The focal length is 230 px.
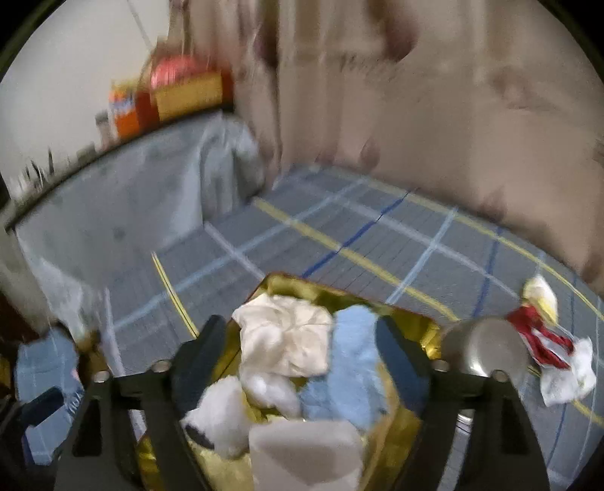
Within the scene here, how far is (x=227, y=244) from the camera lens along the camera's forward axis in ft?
1.137

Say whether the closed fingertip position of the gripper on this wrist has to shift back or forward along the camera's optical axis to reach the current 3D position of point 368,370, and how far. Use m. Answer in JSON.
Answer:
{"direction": "forward", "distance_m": 0.031}

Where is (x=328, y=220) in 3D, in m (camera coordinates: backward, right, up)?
(-0.382, 0.045, 0.059)

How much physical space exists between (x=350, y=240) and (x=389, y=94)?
0.300m

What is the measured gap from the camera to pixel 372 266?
0.974ft

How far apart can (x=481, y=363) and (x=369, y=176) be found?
17.99 inches

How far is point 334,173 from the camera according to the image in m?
0.532

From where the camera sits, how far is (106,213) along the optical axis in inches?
21.01

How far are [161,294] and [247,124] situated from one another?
2.231 ft

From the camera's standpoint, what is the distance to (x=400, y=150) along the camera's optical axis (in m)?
0.405

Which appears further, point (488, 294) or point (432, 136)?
point (432, 136)

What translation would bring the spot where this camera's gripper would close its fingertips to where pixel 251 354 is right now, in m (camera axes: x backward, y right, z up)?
(-0.018, -0.035, -0.030)

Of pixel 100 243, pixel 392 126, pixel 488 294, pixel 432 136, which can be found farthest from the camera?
pixel 100 243

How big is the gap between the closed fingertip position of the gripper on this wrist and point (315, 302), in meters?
0.084

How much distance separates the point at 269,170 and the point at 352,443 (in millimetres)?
621

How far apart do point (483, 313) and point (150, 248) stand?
0.896 metres

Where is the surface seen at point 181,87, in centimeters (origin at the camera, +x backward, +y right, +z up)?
(-51.9, -37.8, 53.5)

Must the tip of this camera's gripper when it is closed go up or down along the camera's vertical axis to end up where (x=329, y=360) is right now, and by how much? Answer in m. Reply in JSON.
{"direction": "down", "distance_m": 0.042}

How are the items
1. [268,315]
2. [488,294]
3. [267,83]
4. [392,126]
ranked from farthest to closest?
[267,83] → [392,126] → [488,294] → [268,315]

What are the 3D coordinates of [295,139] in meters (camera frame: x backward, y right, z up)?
(-0.525, -0.013, 0.289)

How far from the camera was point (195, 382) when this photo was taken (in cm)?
7.0

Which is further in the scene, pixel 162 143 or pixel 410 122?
pixel 162 143

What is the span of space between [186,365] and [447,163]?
46.3cm

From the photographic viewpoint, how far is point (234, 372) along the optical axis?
0.635ft

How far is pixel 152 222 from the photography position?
66.6 cm

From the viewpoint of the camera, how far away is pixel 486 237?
0.316 metres

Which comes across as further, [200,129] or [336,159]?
[200,129]
